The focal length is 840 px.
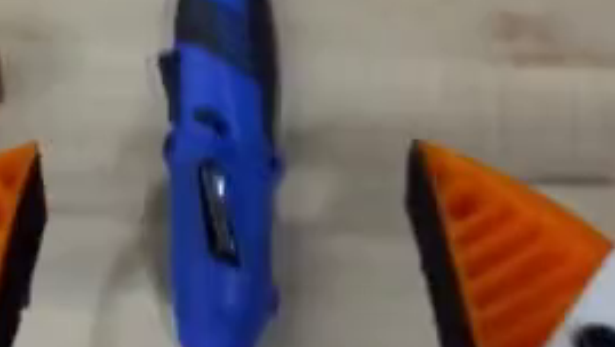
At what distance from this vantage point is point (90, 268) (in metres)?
0.407

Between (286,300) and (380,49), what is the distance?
0.134 metres

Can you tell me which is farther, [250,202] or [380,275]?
[380,275]

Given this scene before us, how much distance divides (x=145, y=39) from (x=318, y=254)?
138 mm

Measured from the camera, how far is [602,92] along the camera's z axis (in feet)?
1.427

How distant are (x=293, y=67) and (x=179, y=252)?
0.112 metres

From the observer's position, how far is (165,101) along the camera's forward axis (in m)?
0.413

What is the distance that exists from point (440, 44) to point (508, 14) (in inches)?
1.49

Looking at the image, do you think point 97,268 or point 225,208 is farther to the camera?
point 97,268

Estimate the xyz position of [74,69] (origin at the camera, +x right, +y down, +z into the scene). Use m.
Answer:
(-0.117, -0.052, 0.409)

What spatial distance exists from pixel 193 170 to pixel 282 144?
60 mm

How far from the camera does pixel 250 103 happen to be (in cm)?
38.1

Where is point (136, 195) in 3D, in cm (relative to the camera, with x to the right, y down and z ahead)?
(-8.5, 1.1, 41.0)

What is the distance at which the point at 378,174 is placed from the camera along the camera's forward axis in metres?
0.423

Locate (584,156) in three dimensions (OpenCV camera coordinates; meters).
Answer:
(0.135, -0.009, 0.433)

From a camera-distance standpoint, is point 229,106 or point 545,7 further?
point 545,7

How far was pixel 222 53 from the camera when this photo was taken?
14.95 inches

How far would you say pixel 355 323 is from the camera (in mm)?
419

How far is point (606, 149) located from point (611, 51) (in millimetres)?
50

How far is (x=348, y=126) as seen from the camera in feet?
1.384

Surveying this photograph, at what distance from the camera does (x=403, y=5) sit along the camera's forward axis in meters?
0.427
